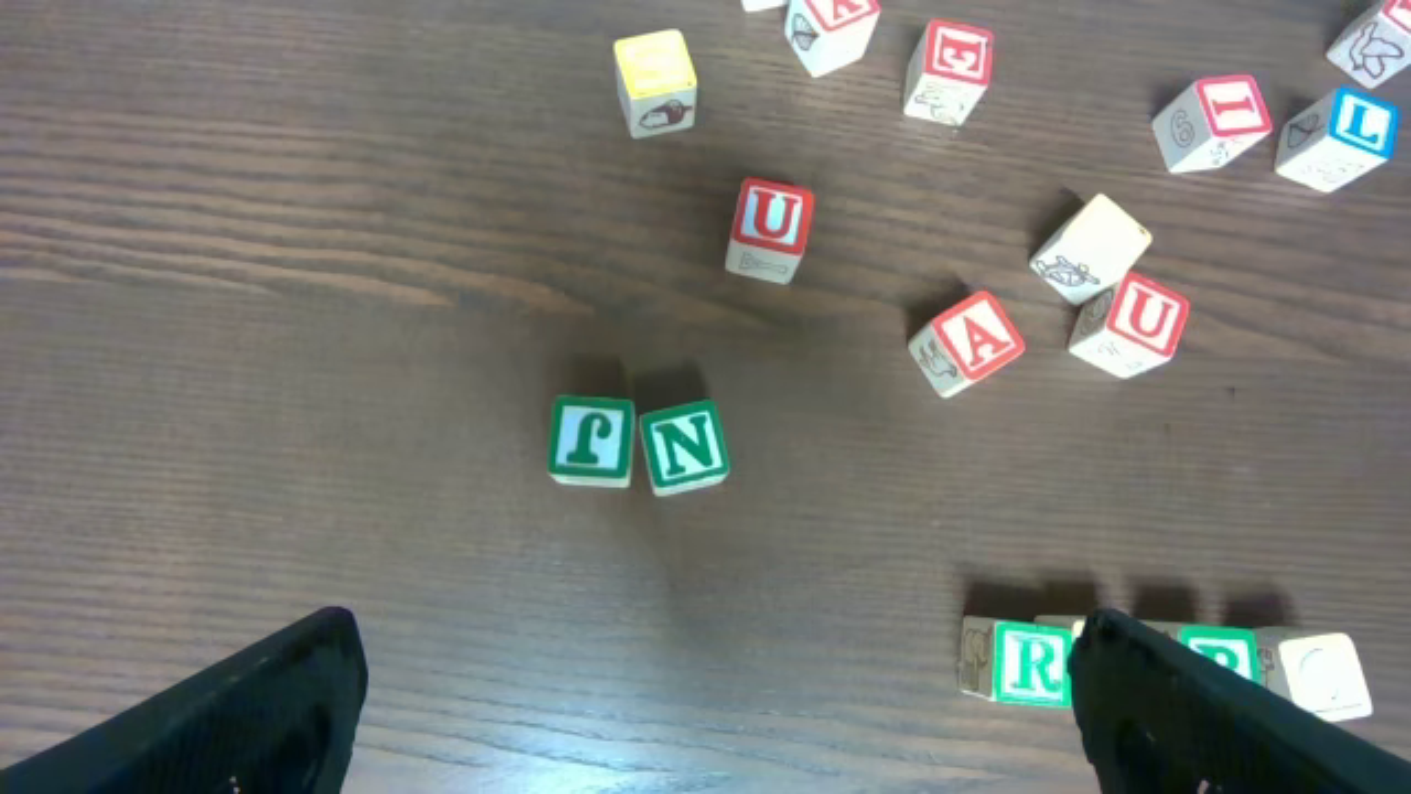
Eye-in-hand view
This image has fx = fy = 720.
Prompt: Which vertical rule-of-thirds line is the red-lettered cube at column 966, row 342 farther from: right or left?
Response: left

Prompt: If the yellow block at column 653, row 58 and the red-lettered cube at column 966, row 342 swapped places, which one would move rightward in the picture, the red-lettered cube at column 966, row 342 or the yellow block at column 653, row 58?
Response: the yellow block

